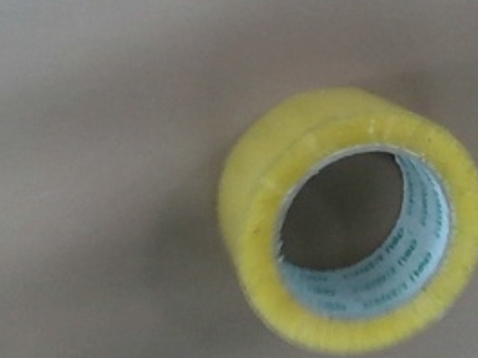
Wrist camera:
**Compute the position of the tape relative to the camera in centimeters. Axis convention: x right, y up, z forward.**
(6.2, -5.4, 31.8)

